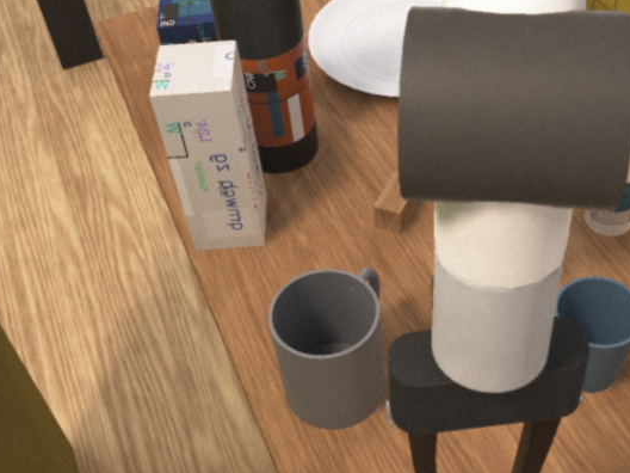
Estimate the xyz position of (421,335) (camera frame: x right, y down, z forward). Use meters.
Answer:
(0.053, 0.049, 0.451)

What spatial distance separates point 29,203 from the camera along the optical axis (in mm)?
2389

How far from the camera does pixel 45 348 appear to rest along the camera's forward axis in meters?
2.067

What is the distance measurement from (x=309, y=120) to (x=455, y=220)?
0.639 m

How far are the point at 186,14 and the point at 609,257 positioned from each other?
1.865 feet

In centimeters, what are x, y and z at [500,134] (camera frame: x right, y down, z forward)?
(6.4, -3.5, 30.9)

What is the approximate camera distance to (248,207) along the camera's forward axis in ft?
2.941

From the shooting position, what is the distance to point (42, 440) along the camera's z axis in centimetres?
157.4

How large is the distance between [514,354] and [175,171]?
52.2 cm

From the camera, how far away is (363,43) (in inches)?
45.30

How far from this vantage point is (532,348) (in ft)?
1.323

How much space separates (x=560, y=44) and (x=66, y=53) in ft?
8.534

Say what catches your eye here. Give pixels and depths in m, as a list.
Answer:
- block (393,207): 0.914 m
- mug (329,327): 0.824 m

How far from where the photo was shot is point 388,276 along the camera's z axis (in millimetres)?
894

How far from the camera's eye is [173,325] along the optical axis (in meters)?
2.072
